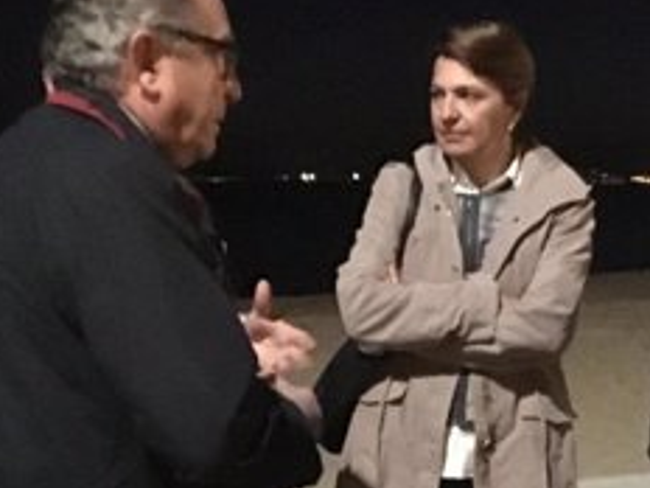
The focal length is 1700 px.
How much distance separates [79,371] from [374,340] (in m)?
1.42

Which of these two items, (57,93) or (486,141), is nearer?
(57,93)

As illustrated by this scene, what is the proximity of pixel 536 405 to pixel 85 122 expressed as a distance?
1657 millimetres

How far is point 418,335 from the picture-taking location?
3.63 m

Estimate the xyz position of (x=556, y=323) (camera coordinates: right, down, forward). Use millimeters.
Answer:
(504, 174, 3678)

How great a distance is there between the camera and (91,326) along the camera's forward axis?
2.28m

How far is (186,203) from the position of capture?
237 centimetres

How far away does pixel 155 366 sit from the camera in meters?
2.24

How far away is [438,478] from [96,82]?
61.1 inches

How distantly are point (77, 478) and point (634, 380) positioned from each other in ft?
29.3

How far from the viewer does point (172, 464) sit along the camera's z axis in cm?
229

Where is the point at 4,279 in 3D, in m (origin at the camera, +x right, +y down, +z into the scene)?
(-0.43, 0.05, 2.35)

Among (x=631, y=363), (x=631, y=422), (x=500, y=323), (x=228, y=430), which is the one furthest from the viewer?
(x=631, y=363)

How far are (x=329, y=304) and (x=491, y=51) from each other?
12.7 metres

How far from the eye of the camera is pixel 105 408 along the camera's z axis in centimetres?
234

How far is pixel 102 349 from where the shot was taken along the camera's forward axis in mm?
2274

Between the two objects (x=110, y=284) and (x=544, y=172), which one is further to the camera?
(x=544, y=172)

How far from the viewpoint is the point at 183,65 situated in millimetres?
2477

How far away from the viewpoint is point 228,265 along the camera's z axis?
2522mm

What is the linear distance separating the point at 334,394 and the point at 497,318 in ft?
1.46

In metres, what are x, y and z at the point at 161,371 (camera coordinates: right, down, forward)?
(-0.21, 0.17, 2.24)

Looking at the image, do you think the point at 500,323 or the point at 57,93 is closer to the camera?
the point at 57,93

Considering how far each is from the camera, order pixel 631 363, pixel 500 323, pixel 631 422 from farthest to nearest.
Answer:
pixel 631 363 > pixel 631 422 > pixel 500 323
